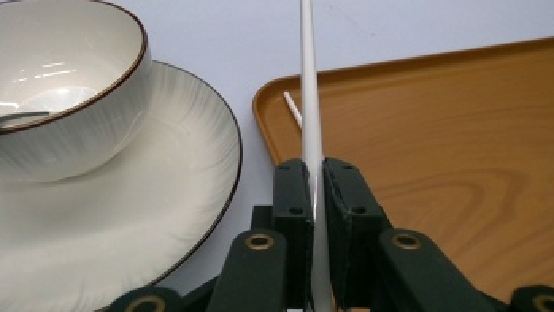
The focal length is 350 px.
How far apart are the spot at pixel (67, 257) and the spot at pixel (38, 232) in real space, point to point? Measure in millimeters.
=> about 24 millimeters
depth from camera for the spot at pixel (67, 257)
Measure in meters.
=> about 0.166 meters
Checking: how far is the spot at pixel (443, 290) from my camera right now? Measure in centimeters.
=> about 5.6 centimeters
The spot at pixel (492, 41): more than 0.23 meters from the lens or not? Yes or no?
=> yes
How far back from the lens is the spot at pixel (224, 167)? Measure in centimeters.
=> about 19.1 centimeters
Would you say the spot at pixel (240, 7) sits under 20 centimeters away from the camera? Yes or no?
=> no
